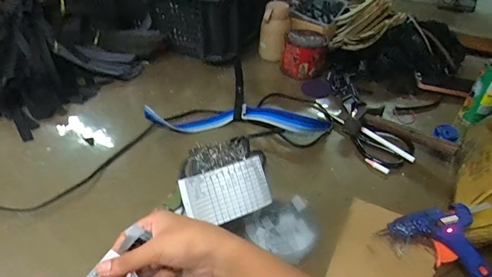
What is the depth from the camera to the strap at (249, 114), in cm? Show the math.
Edges: (149, 120), (326, 121)
Real size across the view ≈ 33.3 cm
Apparent size = sqrt((326 - 149)^2 + (121 - 120)^2) = 177 px
Focal length ≈ 340 px
Depth = focal length * real size / apparent size = 340 * 33.3 / 177 = 64.0 cm
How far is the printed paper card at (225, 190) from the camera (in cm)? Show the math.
Edges: (184, 207), (267, 180)
Real size across the view ≈ 10.2 cm
Apparent size = sqrt((267 - 184)^2 + (207 - 180)^2) = 87 px
Depth = focal length * real size / apparent size = 340 * 10.2 / 87 = 39.9 cm
